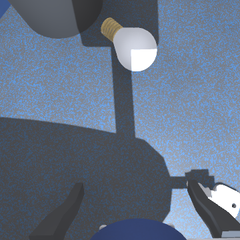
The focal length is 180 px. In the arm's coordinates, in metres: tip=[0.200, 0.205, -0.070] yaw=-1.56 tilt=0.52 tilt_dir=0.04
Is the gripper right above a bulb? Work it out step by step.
Bulb: at (131, 45)
Going straight down, the gripper lands at: (135, 185)
Gap right in the image: about 0.001 m
Gap up in the image: about 0.115 m
Image right, in the arm's axes = (cos(yaw), sin(yaw)) = (cos(-1.56), sin(-1.56)) = (0.011, -1.000)
Image up, in the arm's axes = (-sin(yaw), cos(yaw)) = (1.000, 0.011)
Move = gap right * image right + gap up * image up = 0.001 * (0.011, -1.000) + 0.115 * (1.000, 0.011) = (0.115, 0.000) m
New position = tip + move = (0.200, 0.205) + (0.115, 0.000) = (0.315, 0.205) m
Distance to move = sqrt(0.115^2 + 0.000^2) = 0.115 m
Lined up (within 0.02 m)? 0.115 >= 0.02, so no
